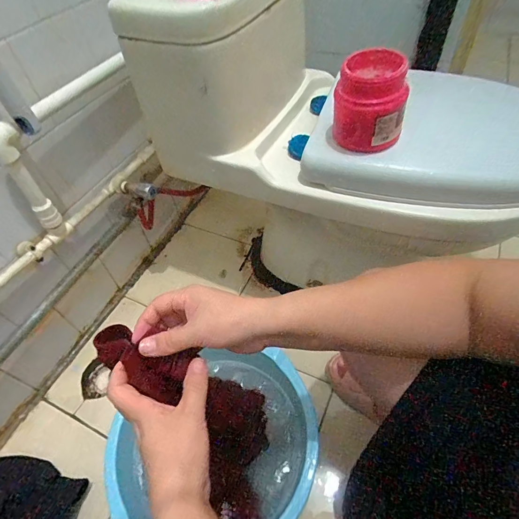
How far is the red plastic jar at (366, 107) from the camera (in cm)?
49.1
